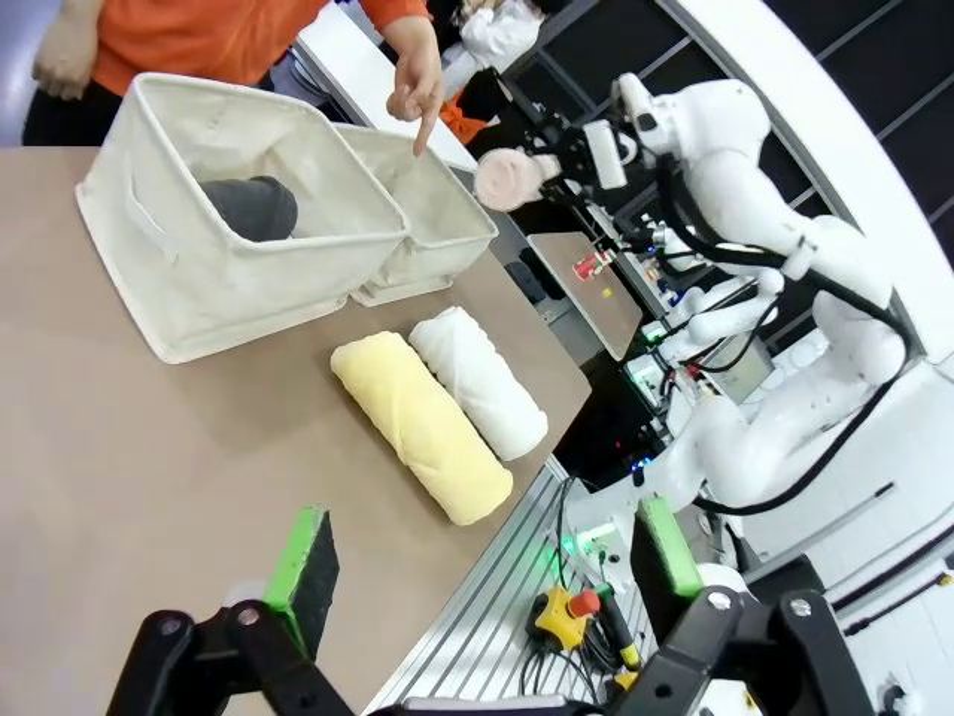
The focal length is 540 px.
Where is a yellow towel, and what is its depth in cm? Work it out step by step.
Location: (415, 413)
Edge pixels: (358, 340), (490, 511)
Span in the image = √((490 − 358)² + (511 − 340)²) = 216 px
True span ≈ 21.5 cm
Depth = focal length × true span / span in the image = 540 × 21.5 / 216 = 53.8 cm
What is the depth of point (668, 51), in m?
3.692
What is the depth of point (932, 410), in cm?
296.1
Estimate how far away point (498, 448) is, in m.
0.683
